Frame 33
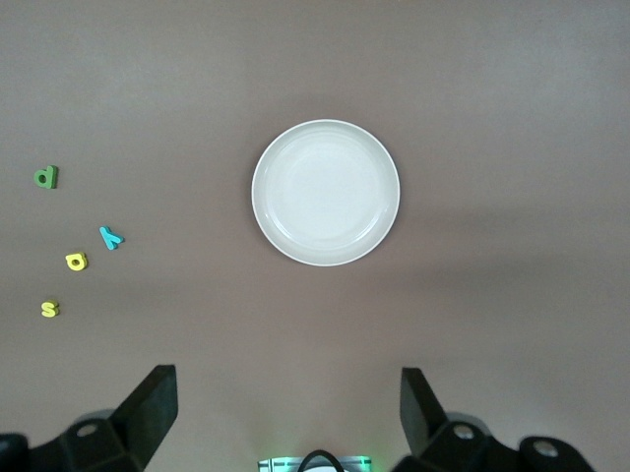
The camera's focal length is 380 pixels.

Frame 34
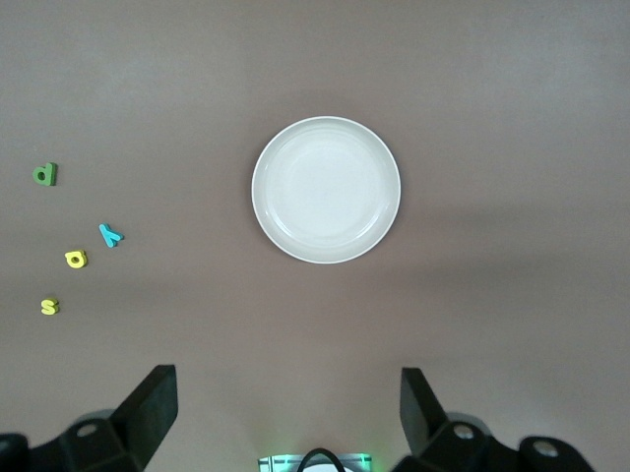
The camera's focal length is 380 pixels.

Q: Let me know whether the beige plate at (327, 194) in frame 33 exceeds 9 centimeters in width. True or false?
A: True.
